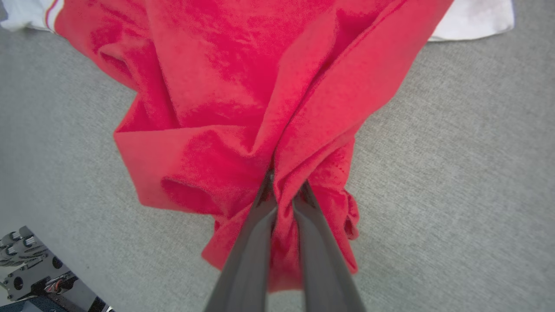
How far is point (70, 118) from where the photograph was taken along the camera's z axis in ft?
0.528

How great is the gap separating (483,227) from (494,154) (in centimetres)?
4.4

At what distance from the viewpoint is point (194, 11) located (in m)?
0.132

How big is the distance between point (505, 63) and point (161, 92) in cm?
21.8

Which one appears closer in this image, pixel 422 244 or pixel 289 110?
pixel 289 110

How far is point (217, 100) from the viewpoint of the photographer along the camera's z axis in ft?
0.407

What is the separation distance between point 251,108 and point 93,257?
0.165 metres

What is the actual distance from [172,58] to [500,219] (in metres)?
0.213

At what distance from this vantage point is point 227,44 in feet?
0.435

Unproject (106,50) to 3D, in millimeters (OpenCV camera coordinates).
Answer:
(-112, -69, 134)

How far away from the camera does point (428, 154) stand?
0.124m

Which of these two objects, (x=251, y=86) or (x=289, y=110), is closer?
(x=289, y=110)

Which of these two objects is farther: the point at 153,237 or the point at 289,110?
the point at 153,237

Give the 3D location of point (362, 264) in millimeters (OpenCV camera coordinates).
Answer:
(50, 64, 124)

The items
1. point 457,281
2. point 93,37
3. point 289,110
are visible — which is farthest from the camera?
point 93,37

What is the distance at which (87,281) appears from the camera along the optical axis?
156mm

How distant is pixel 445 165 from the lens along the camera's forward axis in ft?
0.402

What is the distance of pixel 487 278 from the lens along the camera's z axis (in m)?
0.115

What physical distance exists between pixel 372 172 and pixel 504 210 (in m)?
0.079

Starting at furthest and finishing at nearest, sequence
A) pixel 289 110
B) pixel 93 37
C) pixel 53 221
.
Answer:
1. pixel 53 221
2. pixel 93 37
3. pixel 289 110

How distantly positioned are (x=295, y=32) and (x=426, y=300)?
0.178 m

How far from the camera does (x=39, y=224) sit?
0.168 meters

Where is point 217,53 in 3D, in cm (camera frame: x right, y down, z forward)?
(-3.7, -6.3, 13.0)
